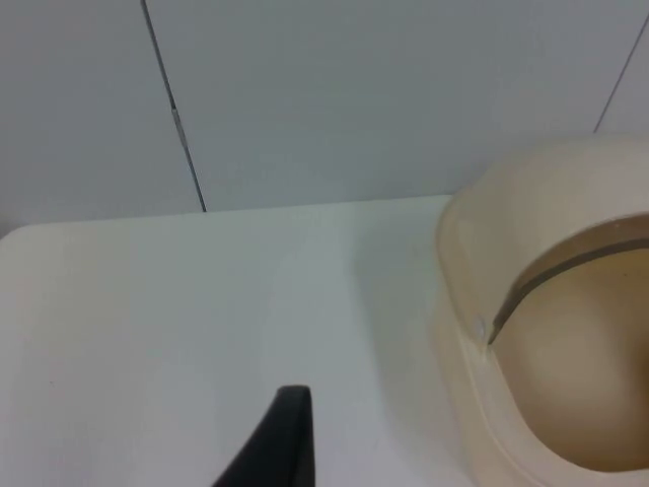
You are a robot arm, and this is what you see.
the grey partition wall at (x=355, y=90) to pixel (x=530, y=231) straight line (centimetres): 24
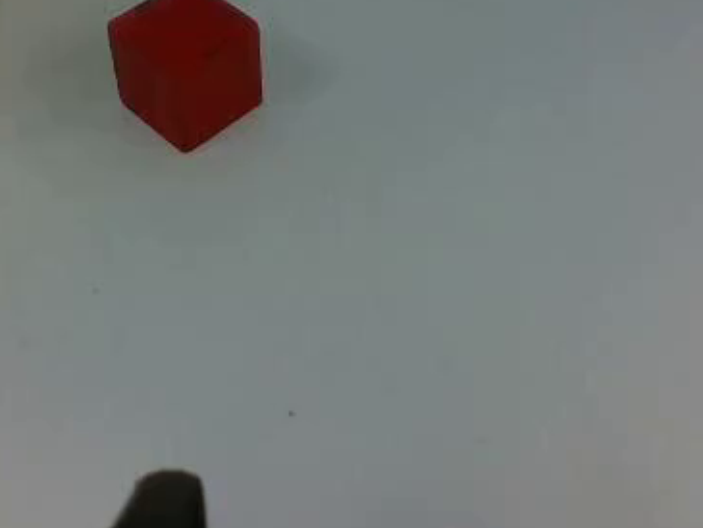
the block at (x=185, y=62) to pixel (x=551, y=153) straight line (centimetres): 17
